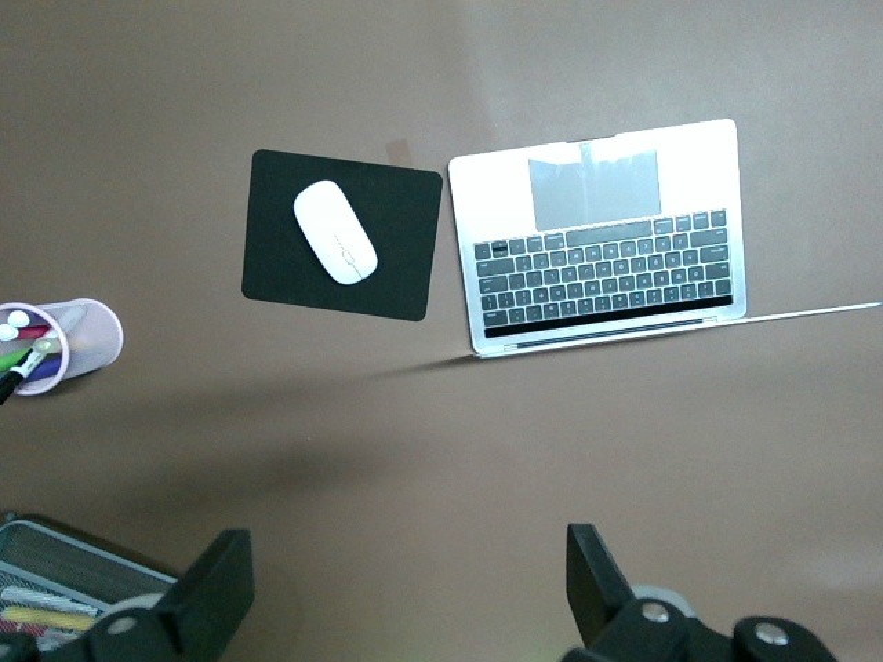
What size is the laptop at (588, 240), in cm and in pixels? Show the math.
Actual size ≈ 30.1 cm
Edges: (461, 258), (741, 220)
Size in pixels = √((741 - 461)² + (258 - 220)²) = 283 px
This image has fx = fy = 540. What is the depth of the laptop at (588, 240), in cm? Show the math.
Depth = focal length × actual size / size in pixels = 540 × 30.1 / 283 = 57.4 cm
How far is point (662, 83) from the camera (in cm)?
55.1
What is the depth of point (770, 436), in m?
0.60
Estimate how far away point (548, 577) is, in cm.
63.2
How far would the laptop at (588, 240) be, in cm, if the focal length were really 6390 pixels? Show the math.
Depth = focal length × actual size / size in pixels = 6390 × 30.1 / 283 = 679.6 cm
